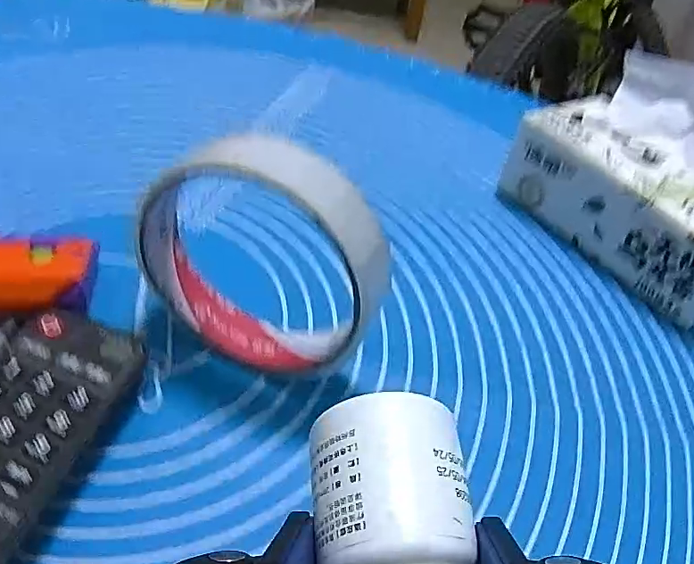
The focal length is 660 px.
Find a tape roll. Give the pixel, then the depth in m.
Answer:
(258, 250), 0.290 m

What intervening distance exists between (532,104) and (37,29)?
1.282 feet

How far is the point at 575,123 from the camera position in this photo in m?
0.33

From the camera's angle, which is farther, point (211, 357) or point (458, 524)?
point (211, 357)

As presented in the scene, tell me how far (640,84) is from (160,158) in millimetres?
272

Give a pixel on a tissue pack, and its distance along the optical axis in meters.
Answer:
(643, 219), 0.297 meters

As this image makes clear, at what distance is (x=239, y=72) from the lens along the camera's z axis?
43.5 cm

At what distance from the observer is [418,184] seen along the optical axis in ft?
1.17

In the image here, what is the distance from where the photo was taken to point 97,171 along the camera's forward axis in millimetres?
321

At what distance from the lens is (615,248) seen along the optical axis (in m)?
0.31

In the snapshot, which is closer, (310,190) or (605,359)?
(310,190)

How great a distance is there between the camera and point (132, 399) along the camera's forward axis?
217mm

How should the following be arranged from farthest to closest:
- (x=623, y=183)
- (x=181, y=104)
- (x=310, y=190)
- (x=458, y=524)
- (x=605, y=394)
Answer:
1. (x=181, y=104)
2. (x=623, y=183)
3. (x=605, y=394)
4. (x=310, y=190)
5. (x=458, y=524)

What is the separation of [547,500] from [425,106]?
0.970 ft

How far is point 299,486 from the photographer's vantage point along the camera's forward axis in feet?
0.66

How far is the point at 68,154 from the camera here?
12.99 inches

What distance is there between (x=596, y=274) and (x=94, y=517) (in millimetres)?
258

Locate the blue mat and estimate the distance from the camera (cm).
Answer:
(581, 397), 25.2 cm

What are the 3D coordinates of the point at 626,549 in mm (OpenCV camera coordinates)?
(95, 89, 199)

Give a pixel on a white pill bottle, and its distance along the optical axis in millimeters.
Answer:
(387, 495), 119 millimeters

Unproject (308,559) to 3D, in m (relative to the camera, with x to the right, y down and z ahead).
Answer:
(-0.008, 0.050, 0.115)
